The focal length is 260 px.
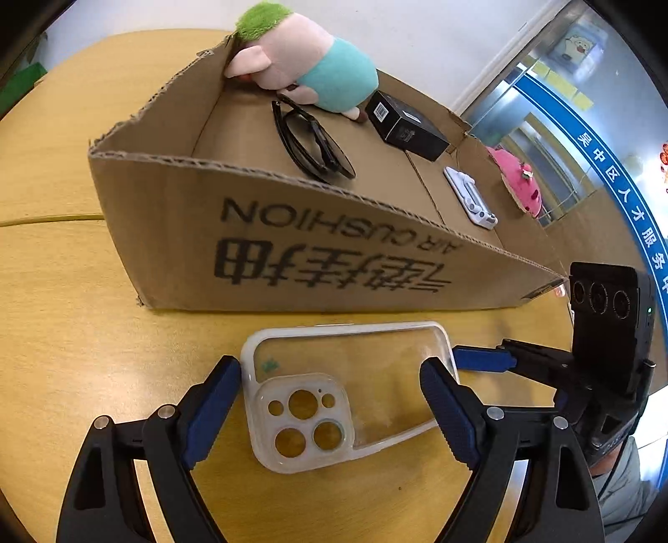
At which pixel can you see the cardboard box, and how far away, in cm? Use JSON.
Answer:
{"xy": [292, 250], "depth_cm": 8.3}

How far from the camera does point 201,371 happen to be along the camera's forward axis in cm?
10.6

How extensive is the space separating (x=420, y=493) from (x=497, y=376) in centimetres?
14.4

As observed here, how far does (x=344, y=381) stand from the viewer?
0.446ft

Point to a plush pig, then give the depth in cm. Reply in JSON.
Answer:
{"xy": [304, 70], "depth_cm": 19.3}

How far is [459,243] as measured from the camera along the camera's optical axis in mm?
98

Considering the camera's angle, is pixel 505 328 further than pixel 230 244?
Yes

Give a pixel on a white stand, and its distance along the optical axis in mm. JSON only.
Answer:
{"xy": [470, 196], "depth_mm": 317}

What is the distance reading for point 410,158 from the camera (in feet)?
1.00

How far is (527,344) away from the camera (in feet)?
0.55

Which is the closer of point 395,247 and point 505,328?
point 395,247

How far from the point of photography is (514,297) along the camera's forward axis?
0.715 feet

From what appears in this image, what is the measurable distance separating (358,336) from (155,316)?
11.6 cm

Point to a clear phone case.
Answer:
[367,368]

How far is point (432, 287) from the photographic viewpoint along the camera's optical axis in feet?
0.46

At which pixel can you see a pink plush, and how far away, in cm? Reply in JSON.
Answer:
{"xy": [517, 184], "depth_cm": 43.2}

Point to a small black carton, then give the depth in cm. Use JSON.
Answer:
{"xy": [405, 123], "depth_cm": 26.9}

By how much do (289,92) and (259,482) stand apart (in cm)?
33.4

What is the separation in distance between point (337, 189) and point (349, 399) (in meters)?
0.11

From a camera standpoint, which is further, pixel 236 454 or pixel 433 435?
pixel 433 435

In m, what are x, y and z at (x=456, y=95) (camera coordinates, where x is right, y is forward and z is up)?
(0.526, 0.742, 0.800)

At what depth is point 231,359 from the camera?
0.339ft

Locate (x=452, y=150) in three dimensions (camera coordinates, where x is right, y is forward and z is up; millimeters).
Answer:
(247, 422, 278)
